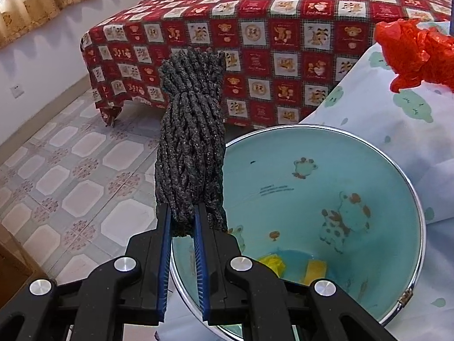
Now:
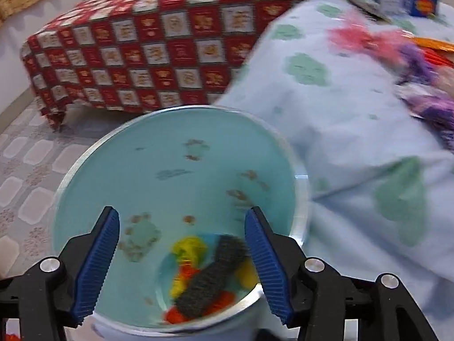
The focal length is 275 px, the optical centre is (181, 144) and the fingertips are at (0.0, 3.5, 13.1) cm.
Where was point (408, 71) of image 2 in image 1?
out of view
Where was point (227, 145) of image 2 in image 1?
[337, 168]
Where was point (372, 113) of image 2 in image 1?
out of view
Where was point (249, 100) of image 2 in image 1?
[353, 124]
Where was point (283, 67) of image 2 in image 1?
[390, 98]
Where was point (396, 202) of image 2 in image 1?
out of view
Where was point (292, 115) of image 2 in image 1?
[403, 146]
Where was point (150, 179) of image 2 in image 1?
[253, 192]
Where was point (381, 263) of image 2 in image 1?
out of view
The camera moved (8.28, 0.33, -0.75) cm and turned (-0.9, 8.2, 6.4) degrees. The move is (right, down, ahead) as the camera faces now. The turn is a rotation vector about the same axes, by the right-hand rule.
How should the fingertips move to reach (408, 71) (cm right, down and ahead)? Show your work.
Same point in image 1: out of view, so can't triangulate
Depth ≈ 18.9 cm
Right of the camera ≈ 21.8 cm
Down from the camera ≈ -7.0 cm
From the fingertips = (right, down, depth) - fingertips = (21.8, -7.0, 18.9) - (0.0, 3.5, 13.1) = (21.8, -10.5, 5.8) cm
Between the fingers? no
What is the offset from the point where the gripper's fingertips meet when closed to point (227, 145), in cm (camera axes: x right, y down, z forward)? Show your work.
Same point in image 1: (337, 168)
Lens distortion: too large to triangulate
Depth ≈ 29.4 cm
Right of the camera = (x - centre x) × depth / focal length = (227 - 181) × 29.4 / 275 = 4.9 cm
Down from the camera = (y - centre y) × depth / focal length = (145 - 144) × 29.4 / 275 = 0.1 cm
From the fingertips = (right, down, depth) - fingertips = (4.9, 0.1, 29.4) - (0.0, 3.5, 13.1) = (4.9, -3.4, 16.3) cm
Between the fingers? no
